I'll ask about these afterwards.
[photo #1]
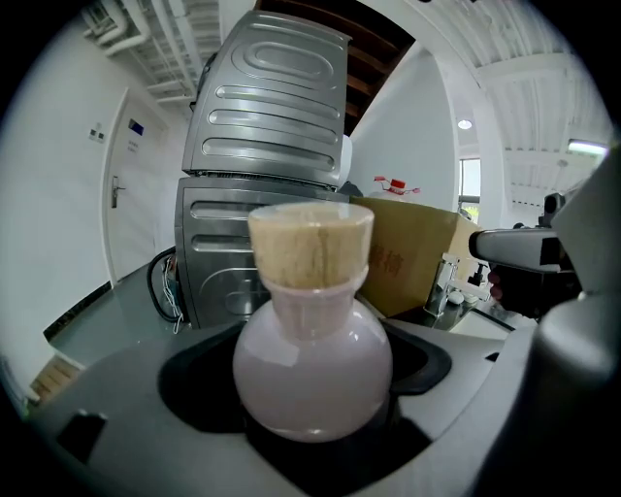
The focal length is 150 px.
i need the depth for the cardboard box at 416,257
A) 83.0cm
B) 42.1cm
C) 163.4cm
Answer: B) 42.1cm
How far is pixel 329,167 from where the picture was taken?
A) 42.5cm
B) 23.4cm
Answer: A) 42.5cm
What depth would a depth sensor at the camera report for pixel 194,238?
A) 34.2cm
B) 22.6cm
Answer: A) 34.2cm
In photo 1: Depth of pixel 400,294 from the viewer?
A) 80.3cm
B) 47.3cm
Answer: B) 47.3cm
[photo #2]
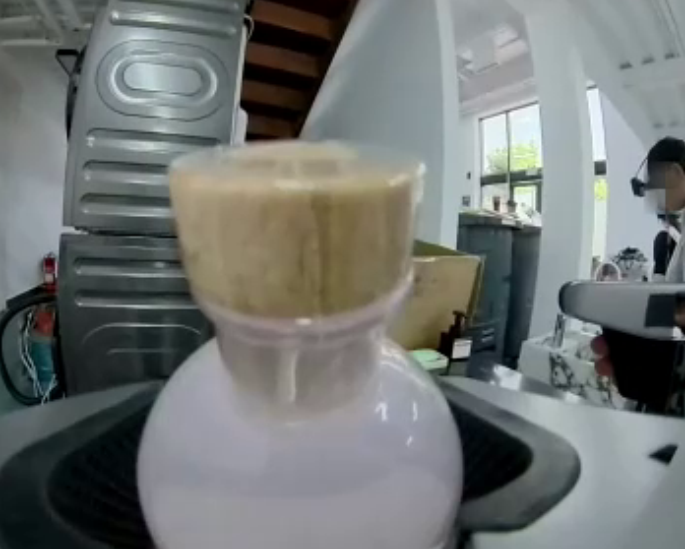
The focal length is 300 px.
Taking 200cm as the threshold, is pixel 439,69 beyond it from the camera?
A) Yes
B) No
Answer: B) No
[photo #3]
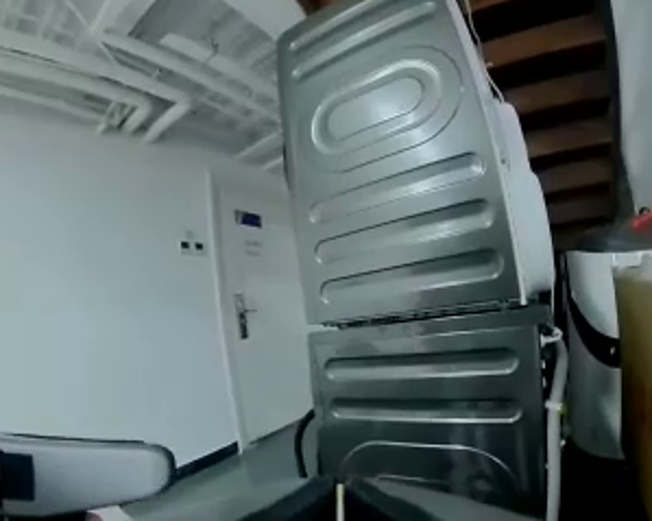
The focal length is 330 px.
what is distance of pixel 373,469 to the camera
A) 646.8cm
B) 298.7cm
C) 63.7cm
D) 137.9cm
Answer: C) 63.7cm
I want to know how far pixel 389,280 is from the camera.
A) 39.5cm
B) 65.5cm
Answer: B) 65.5cm
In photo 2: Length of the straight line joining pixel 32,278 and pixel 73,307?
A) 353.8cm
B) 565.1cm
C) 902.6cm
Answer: A) 353.8cm
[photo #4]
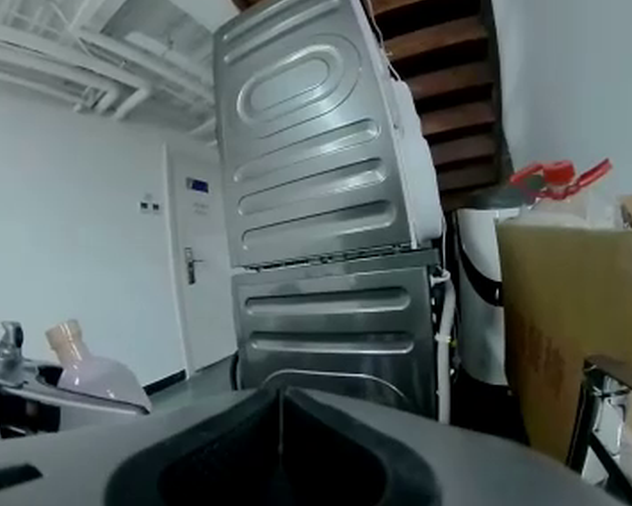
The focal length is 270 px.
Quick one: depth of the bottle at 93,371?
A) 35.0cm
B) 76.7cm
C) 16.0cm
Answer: C) 16.0cm
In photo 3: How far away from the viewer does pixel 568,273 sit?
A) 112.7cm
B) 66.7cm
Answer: A) 112.7cm
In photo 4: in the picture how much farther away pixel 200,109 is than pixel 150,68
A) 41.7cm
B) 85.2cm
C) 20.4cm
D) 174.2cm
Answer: B) 85.2cm
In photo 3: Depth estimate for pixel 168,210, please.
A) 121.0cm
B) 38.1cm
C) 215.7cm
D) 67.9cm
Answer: C) 215.7cm
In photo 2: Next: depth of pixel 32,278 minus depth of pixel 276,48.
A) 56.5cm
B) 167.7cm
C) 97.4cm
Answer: C) 97.4cm
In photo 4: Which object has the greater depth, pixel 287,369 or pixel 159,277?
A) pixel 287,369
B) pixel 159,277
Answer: B) pixel 159,277
